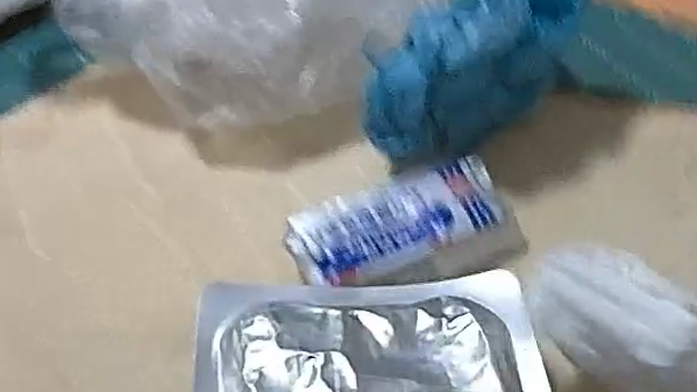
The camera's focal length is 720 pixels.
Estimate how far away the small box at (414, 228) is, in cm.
18.3
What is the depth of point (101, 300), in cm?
18.1
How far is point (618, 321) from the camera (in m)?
0.13
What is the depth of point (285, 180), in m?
0.20
